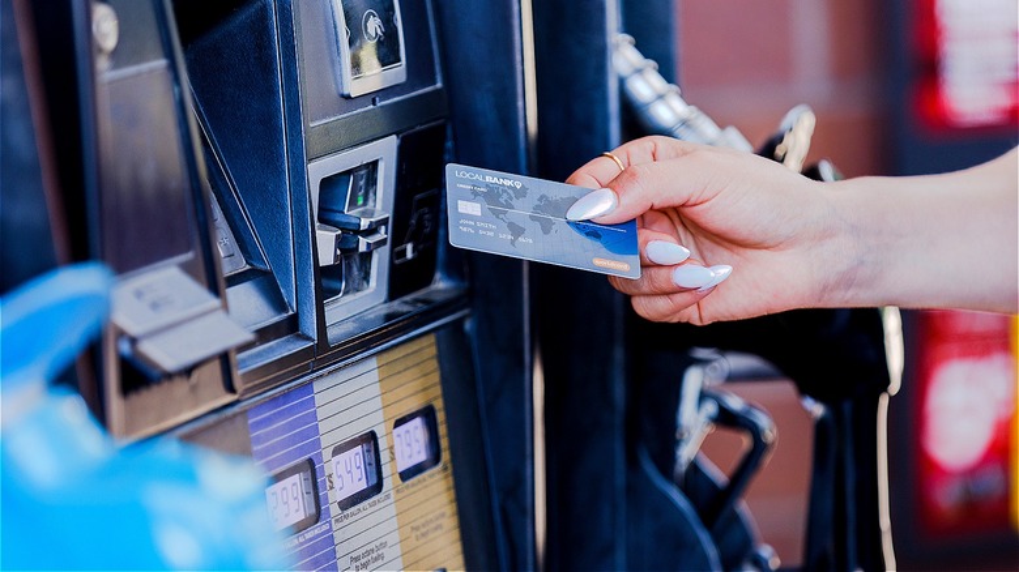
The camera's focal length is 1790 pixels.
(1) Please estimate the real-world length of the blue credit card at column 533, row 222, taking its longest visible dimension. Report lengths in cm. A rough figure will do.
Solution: 9 centimetres
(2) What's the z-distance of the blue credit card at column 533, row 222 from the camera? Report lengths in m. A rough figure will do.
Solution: 0.77 metres
